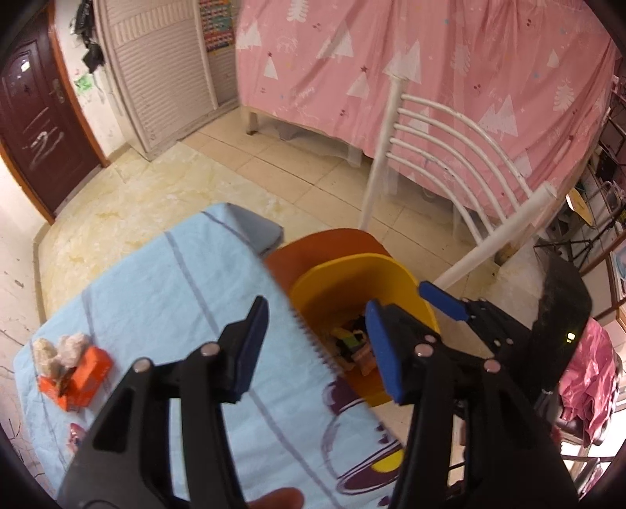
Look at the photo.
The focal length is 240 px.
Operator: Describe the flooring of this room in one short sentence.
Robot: The floor is covered in glossy beige tiles.
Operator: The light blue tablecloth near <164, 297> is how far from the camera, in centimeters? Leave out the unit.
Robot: 22.4
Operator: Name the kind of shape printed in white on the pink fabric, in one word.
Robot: Trees
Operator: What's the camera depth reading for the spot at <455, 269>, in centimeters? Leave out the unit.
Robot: 44.1
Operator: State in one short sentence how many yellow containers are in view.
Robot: There is one yellow container.
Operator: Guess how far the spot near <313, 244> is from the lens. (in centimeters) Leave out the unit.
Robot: 66.1
